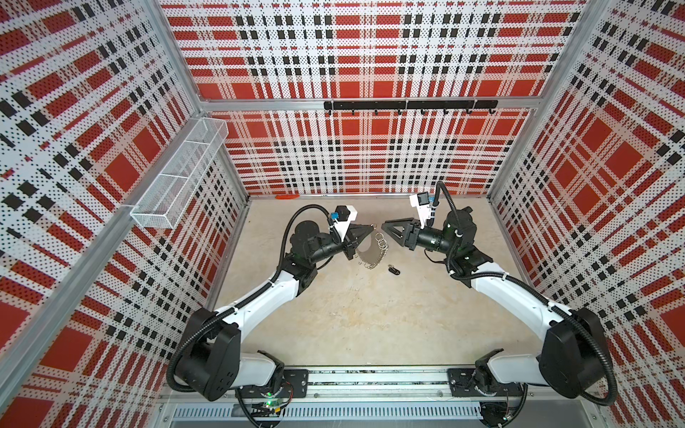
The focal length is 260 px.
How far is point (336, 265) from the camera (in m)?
1.01
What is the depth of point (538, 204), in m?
0.96
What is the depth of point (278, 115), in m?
0.97
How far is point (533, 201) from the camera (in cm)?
99.6
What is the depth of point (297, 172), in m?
1.21
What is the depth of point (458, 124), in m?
1.01
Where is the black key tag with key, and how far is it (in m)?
(392, 269), 0.990 m
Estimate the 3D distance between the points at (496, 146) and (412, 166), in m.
0.35
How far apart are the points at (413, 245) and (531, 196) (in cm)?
65.2
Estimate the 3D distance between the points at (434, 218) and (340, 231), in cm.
24.6
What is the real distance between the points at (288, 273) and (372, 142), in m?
0.69
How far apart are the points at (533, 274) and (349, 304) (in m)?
0.72
